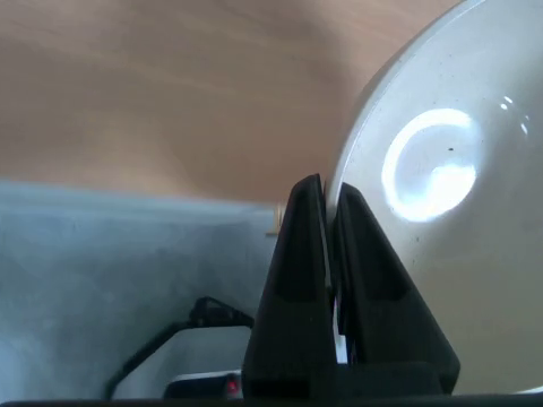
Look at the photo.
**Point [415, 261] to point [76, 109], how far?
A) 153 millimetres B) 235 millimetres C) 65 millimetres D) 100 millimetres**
A

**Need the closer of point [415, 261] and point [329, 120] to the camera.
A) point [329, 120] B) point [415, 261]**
B

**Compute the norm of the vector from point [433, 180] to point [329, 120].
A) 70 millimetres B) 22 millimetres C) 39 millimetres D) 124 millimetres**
A

